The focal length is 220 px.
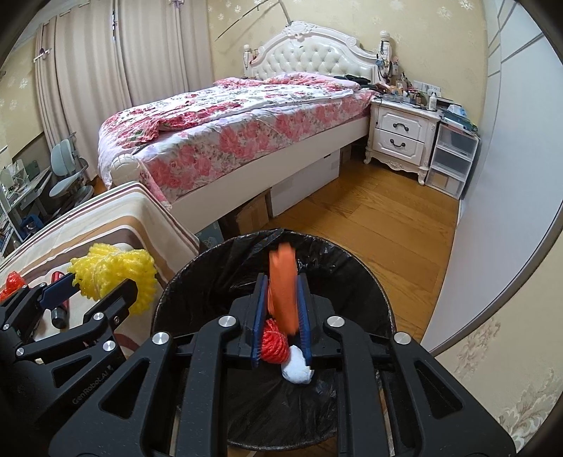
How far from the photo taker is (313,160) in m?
1.160

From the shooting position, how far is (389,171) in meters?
1.554

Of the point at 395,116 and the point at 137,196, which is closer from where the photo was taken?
the point at 137,196

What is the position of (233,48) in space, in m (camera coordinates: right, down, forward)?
(-0.699, -2.565, 2.279)

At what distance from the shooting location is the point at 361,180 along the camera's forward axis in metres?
1.453

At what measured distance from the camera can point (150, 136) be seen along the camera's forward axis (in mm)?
560

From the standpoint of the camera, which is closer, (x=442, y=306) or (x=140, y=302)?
(x=140, y=302)

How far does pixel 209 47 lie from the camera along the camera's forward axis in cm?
219.9

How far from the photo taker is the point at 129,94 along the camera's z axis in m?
1.788

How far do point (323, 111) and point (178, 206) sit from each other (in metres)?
0.847

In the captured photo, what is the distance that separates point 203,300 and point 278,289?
0.218m

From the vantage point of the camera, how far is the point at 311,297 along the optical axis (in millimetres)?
96

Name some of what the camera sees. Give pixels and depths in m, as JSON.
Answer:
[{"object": "orange wrapper", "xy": [282, 285], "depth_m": 0.110}, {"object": "black-lined trash bin", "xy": [355, 260], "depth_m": 0.251}]

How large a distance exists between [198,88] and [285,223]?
2.638 m

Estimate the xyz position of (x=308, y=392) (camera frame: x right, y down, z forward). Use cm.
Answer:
(3.4, 21.8, 22.2)

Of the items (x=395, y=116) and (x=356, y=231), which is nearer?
(x=356, y=231)

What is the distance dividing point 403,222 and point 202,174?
3.494 feet

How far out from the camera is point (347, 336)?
6.7 centimetres
